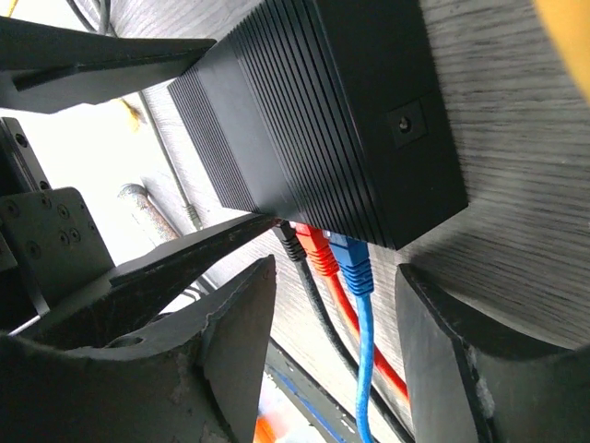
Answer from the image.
1. Which way, and how far, should the hand shift sideways to be centered on the black ribbed switch box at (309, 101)?
left: 0.2 inches
2. Along the gripper's axis, how far is the black ribbed switch box ahead of the jaws?
roughly 0.2 inches
